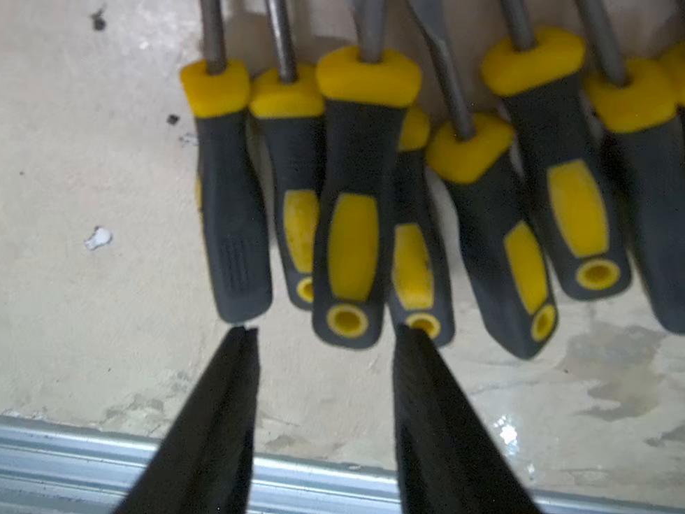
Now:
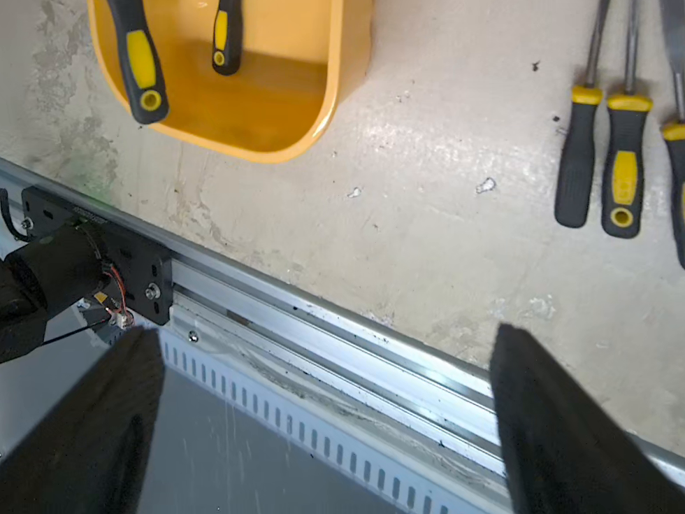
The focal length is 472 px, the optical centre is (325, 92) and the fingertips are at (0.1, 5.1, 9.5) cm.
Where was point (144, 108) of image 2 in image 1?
out of view
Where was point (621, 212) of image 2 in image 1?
[313, 287]
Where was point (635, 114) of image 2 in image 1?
[303, 124]
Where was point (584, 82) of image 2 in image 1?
[205, 64]
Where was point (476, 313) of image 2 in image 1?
[155, 392]
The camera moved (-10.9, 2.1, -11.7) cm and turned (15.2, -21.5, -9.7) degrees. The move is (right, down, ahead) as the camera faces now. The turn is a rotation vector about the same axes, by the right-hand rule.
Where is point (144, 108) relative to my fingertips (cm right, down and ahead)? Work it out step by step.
In image 1: out of view, so can't triangulate
Depth by eye ≈ 21.1 cm
Right of the camera = (x - centre x) * depth / focal length = (144 - 325) * 21.1 / 472 = -8.1 cm
Down from the camera = (y - centre y) * depth / focal length = (108 - 92) * 21.1 / 472 = 0.7 cm
Offset = (right, down, depth) - fingertips = (-8.1, 0.7, 21.1) - (0.1, 5.1, 9.5) = (-8.2, -4.4, 11.6) cm
Would closing now pinch that exact spot? no
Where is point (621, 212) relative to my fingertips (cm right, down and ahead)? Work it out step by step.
In image 1: (313, 287)
Lens distortion: small
With the camera's turn undone = (313, 287) rotated by (-15.2, 21.5, 9.7) degrees = (457, 484)
Shift in y = 484 - 212 = 272 px
Pixels from centre = 484 - 92 = 392 px
Depth = (focal length * move down - pixels from centre * move ahead) / shift = (472 * 2.1 - 392 * (-11.7)) / 272 = (991.2 - (-4586.4)) / 272 = 5577.6 / 272 = 20.5 cm
Right of the camera ≈ 12.9 cm
Down from the camera ≈ 4.9 cm
Offset = (right, down, depth) - fingertips = (12.9, 4.9, 20.5) - (0.1, 5.1, 9.5) = (12.8, -0.2, 11.0) cm
Would closing now pinch that exact spot? no
